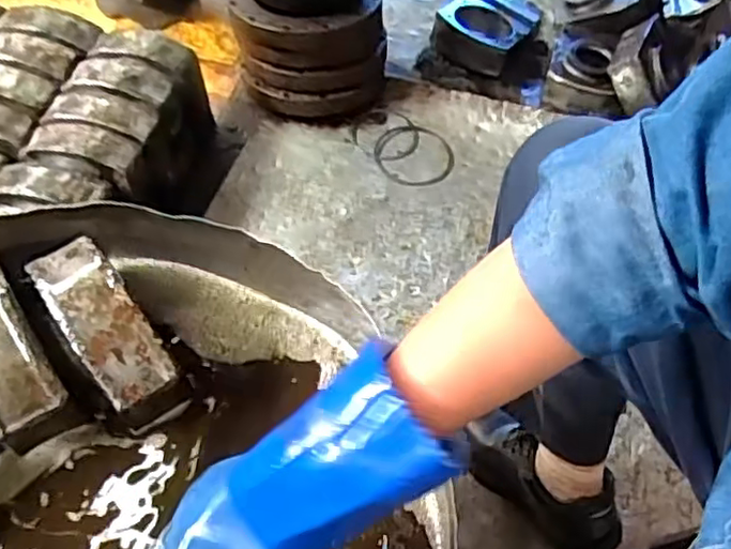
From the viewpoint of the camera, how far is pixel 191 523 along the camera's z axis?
1.230 ft

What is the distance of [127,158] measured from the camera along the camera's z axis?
3.431 ft

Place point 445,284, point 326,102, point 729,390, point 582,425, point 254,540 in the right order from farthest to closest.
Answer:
1. point 326,102
2. point 445,284
3. point 582,425
4. point 729,390
5. point 254,540

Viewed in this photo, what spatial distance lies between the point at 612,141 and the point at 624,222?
0.130ft

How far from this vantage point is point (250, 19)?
3.969 feet

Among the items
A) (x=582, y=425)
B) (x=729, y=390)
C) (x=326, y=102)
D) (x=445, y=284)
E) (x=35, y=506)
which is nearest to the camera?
(x=729, y=390)

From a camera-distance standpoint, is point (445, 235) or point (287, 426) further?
point (445, 235)

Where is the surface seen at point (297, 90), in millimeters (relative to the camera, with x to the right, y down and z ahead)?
(-106, -298, 1241)

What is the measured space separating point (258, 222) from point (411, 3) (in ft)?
2.363

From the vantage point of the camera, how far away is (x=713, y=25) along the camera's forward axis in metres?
1.355

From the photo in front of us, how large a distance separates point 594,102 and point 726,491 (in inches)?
44.48

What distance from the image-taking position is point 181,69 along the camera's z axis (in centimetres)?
117.7

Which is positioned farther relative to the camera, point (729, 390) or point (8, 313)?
point (8, 313)

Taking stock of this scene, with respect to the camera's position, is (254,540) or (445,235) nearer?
(254,540)

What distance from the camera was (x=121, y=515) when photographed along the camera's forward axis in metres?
0.543

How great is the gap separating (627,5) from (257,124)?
2.677 feet

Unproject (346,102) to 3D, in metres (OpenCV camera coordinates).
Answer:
(-0.024, -0.288, 1.267)

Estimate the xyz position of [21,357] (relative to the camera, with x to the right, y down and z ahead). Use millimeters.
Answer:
(-263, 70, 556)

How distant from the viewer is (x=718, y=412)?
1.513 feet

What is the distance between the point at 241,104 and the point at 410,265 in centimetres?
43.4

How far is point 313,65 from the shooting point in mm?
1209

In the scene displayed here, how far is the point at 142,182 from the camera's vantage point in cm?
105.9

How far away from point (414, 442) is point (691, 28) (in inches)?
52.60
